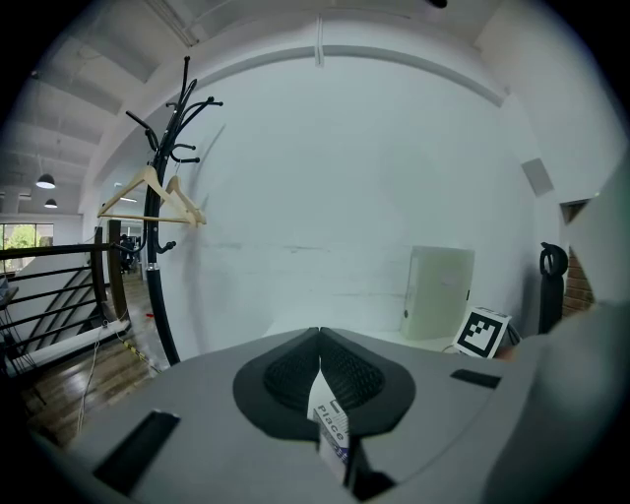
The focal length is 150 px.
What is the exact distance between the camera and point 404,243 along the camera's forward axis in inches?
18.25

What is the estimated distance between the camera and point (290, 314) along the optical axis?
0.52 m

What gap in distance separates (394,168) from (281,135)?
1.475ft

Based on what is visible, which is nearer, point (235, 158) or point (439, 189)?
point (439, 189)

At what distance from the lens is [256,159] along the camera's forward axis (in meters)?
0.51

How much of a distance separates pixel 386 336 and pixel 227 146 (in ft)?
3.25

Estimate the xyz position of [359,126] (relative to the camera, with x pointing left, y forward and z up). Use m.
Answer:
(-0.162, 0.459, 0.487)

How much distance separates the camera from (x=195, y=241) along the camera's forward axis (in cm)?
55.2

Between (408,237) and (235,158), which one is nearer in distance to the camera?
(408,237)

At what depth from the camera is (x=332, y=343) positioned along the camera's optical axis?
89mm

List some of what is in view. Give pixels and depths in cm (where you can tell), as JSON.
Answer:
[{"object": "hanger", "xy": [161, 197]}, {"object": "box", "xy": [437, 294], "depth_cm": 40.5}, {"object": "small printed paper slip", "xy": [333, 427]}]

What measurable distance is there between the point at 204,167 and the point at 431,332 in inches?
45.07

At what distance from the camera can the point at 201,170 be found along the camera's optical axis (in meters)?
0.54

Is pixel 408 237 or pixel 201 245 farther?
pixel 201 245

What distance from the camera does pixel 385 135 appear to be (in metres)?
0.45

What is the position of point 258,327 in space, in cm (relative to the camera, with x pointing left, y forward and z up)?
(23.5, 53.5, -29.6)

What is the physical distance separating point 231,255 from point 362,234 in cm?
49.0

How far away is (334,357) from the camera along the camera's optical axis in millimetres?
85
